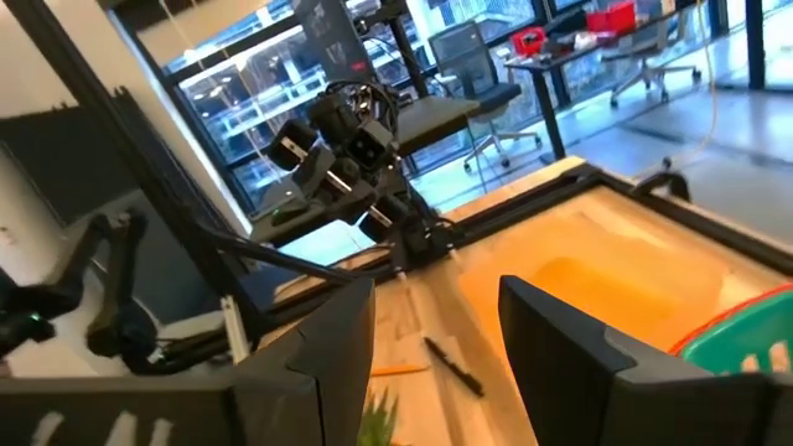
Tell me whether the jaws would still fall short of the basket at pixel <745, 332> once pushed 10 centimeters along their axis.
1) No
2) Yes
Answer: 2
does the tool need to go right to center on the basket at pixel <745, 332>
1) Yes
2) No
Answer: 1
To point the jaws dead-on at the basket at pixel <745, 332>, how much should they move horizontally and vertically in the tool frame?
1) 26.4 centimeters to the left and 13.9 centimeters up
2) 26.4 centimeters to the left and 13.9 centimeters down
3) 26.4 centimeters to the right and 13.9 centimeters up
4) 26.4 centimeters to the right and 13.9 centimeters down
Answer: 4
